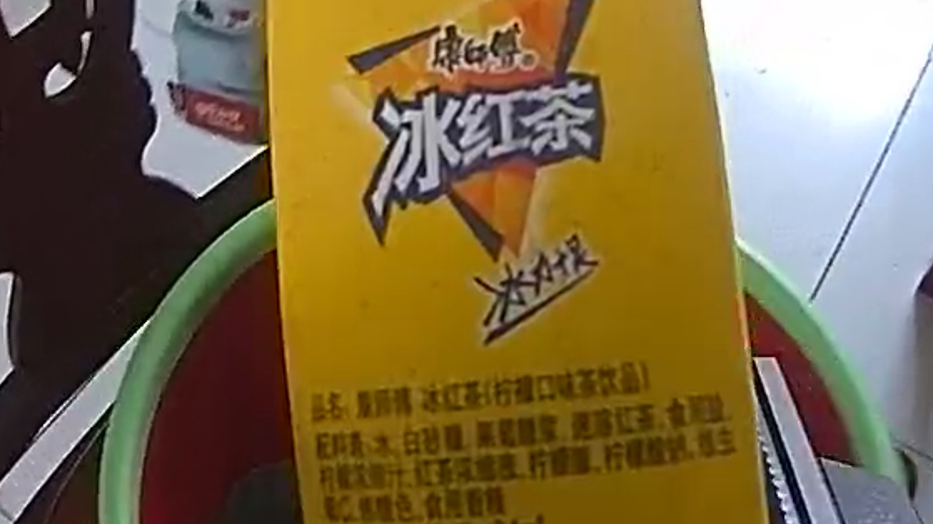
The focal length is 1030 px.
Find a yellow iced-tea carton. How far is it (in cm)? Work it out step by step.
Pixel: (501, 191)
Edges: (298, 459), (752, 408)
Size in pixels = sqrt((752 - 298)**2 + (459 - 408)**2) = 457 px
True size ~ 3.5 cm
Distance from the camera = focal length * true size / size in pixels = 1030 * 3.5 / 457 = 7.9 cm
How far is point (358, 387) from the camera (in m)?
0.075
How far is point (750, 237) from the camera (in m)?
1.187
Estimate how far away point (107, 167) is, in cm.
45.8
